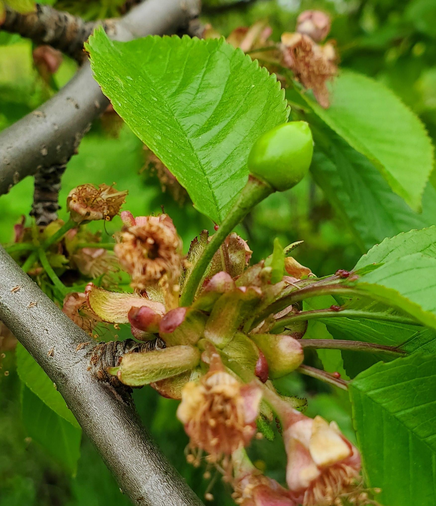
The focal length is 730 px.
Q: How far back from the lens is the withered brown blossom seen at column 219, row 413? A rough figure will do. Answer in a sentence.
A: The camera sees the withered brown blossom seen at column 219, row 413 at a depth of 4 inches.
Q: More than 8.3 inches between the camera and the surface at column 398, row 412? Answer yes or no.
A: No.
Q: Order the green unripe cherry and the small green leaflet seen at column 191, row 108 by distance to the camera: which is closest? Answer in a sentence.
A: Of the green unripe cherry and the small green leaflet seen at column 191, row 108, the one in front from the camera's view is the green unripe cherry.
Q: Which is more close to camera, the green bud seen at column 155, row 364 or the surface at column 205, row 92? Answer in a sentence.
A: Measured from the camera, the closer of the green bud seen at column 155, row 364 and the surface at column 205, row 92 is the green bud seen at column 155, row 364.
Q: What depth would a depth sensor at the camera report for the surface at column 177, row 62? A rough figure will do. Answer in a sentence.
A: The camera depth at the surface at column 177, row 62 is 5 inches.
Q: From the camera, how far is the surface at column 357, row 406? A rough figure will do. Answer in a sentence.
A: Looking through the camera, the surface at column 357, row 406 is about 4 inches away.
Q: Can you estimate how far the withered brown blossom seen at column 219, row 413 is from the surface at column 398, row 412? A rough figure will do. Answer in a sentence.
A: The 3D distance between the surface at column 398, row 412 and the withered brown blossom seen at column 219, row 413 comes to 1 inch.
